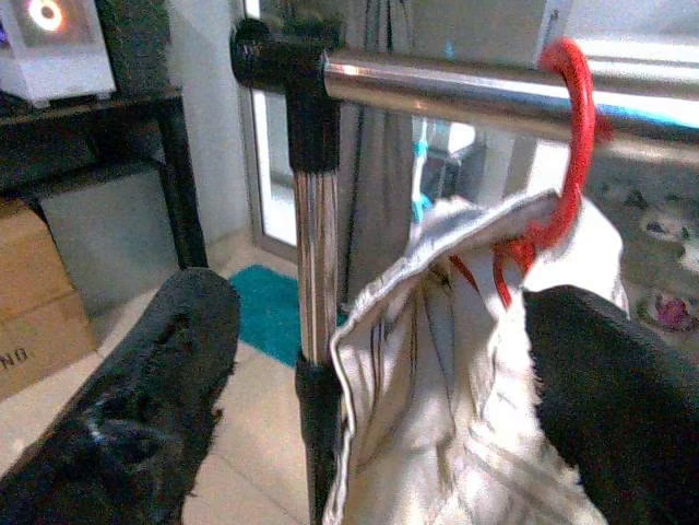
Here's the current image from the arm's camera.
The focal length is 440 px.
nearest pick (pixel (465, 85), pixel (61, 377)) ... pixel (465, 85)
nearest pick (pixel (638, 304), pixel (523, 128)) ... pixel (523, 128)
nearest pick (pixel (490, 216), pixel (329, 317)) ... pixel (490, 216)
